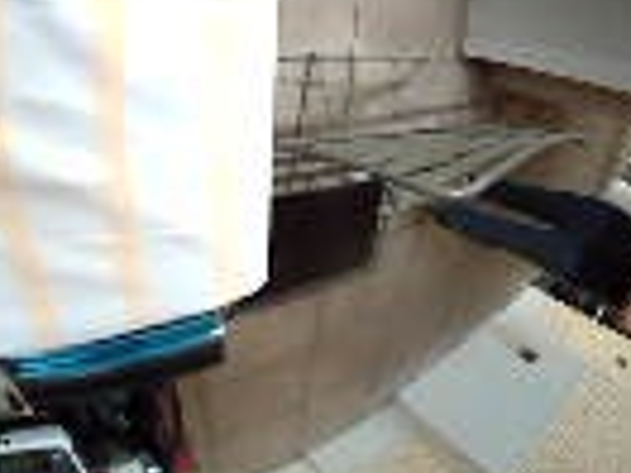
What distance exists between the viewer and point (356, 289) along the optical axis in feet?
6.226

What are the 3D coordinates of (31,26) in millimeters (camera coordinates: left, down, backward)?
(140, -84, -122)

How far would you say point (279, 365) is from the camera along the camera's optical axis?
1.906 m

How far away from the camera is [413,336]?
271.2cm

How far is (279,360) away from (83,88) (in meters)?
1.859

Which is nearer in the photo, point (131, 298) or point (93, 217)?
point (93, 217)

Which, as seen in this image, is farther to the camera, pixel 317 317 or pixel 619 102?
pixel 317 317

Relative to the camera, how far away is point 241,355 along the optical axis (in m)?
1.695

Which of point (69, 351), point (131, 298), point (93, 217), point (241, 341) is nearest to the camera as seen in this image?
point (93, 217)

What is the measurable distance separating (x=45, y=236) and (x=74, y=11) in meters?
0.130

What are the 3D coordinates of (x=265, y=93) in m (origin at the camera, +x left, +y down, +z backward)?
(0.032, -0.088, -0.215)

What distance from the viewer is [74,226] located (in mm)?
195

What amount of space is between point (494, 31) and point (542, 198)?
0.810 metres

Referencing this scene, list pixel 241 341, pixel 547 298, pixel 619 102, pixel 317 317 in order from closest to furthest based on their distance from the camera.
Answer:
pixel 619 102 → pixel 241 341 → pixel 317 317 → pixel 547 298

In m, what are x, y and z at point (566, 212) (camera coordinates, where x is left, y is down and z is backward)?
(-1.100, -0.011, -1.452)

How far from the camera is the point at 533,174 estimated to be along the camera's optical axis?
2.621m

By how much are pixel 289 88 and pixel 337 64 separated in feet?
0.638

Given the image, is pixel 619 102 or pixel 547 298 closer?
pixel 619 102

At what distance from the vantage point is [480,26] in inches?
51.78

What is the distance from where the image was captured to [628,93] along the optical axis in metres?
1.011

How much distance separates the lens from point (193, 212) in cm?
23.5

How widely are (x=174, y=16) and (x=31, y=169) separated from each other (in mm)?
116

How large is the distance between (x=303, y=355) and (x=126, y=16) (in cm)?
197.3
